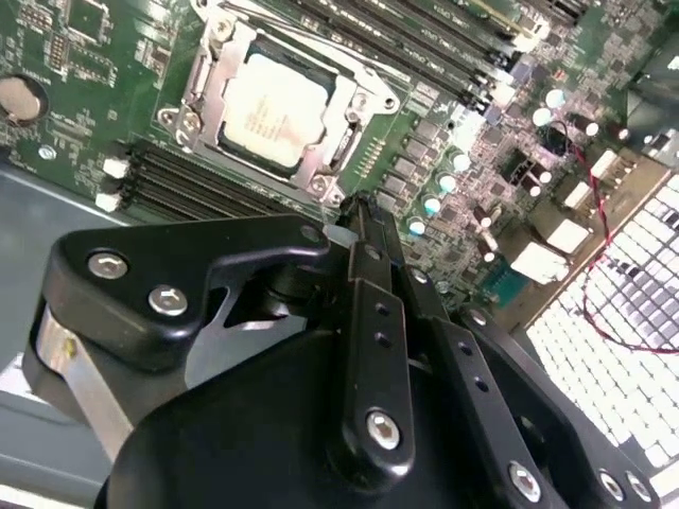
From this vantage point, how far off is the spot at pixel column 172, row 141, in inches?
roughly 8.5in
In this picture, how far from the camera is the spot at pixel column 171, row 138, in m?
roughly 0.214m
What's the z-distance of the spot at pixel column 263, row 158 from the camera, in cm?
roughly 21.5cm
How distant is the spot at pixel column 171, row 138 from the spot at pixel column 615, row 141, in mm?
roughly 219mm
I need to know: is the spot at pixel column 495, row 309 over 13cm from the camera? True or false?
true
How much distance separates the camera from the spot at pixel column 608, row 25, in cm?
roughly 18.4cm
